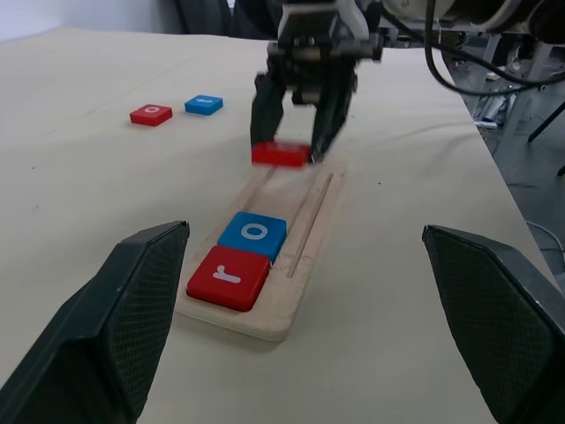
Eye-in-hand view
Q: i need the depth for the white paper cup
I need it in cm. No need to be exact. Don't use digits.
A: not in view
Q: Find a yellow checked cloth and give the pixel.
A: no yellow checked cloth in view
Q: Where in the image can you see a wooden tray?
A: (304,217)
